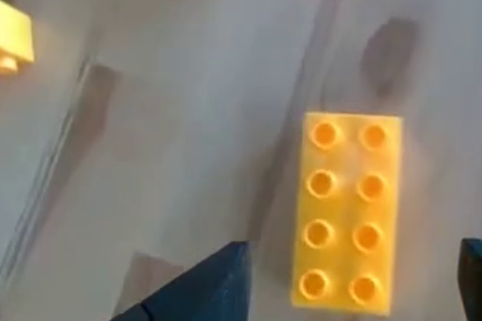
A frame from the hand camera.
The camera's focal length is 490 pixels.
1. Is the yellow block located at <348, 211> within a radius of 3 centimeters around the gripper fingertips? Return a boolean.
false
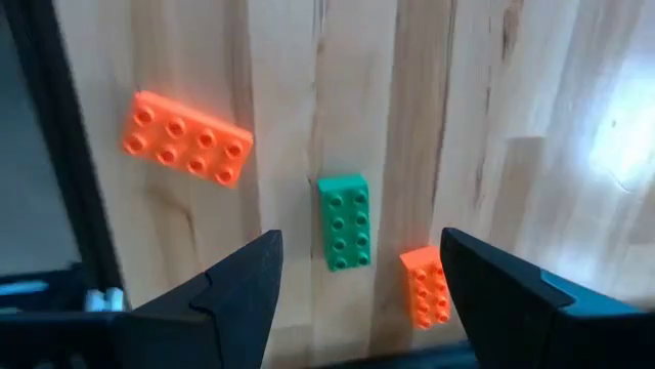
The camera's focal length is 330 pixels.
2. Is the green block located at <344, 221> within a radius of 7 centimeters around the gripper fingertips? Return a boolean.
false
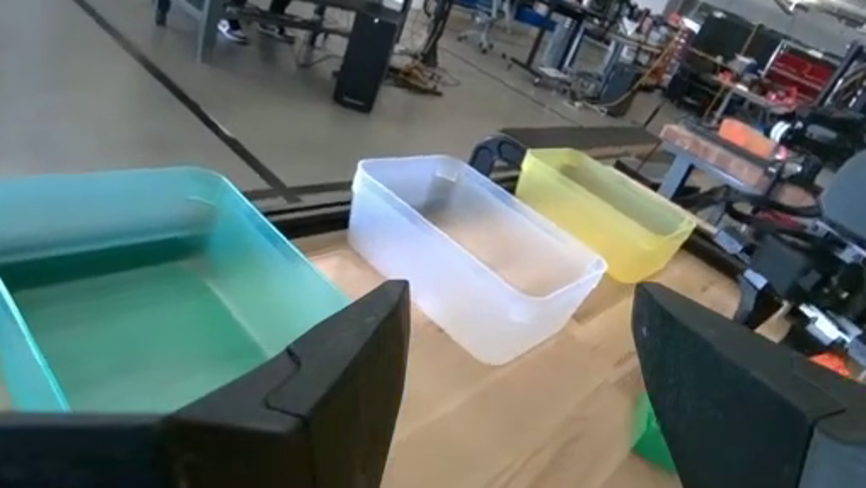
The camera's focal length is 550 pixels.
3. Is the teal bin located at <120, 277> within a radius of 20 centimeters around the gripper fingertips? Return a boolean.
false
